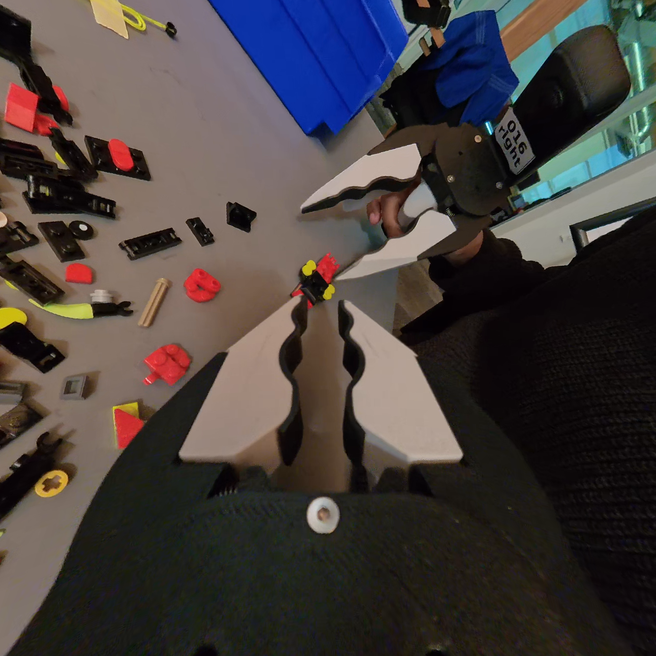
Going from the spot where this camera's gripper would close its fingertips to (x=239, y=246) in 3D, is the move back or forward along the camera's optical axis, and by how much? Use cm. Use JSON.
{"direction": "forward", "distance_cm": 2.9}

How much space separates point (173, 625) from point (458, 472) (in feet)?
0.184

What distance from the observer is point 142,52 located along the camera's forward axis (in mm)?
173

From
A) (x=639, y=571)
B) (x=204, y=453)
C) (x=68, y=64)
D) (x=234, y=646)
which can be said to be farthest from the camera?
(x=68, y=64)

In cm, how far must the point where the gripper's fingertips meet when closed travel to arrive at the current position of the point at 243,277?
6.2

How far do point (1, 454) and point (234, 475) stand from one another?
8.5 cm

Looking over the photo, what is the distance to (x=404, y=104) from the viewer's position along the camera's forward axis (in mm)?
1879

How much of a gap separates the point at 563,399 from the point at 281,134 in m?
0.307

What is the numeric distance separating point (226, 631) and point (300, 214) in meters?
0.248

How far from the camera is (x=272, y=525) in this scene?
0.049 meters

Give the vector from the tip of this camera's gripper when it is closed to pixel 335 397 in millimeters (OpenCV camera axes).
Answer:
(5, 65, 50)

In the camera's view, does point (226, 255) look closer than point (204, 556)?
No

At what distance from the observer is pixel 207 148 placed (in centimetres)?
18.7

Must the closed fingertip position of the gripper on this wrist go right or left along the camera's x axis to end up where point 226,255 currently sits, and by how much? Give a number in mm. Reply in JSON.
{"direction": "left", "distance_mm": 63}

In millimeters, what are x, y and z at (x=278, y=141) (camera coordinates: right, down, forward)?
(-45, -170, 252)

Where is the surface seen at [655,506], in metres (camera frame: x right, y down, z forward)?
(0.147, 0.080, 0.123)

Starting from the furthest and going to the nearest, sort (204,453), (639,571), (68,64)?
(68,64) → (639,571) → (204,453)

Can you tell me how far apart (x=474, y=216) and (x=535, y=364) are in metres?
0.120

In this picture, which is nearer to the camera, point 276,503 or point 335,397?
point 276,503

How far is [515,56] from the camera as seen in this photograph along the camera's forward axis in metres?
1.923

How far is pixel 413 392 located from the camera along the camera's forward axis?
81 mm

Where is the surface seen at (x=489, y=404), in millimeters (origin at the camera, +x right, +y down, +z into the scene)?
(118, 56, 200)

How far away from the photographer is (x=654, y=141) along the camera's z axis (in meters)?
3.443

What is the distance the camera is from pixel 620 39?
374.9 centimetres

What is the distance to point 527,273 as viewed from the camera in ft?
1.071

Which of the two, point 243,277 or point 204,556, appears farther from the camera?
point 243,277

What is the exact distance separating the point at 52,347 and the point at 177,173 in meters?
0.120
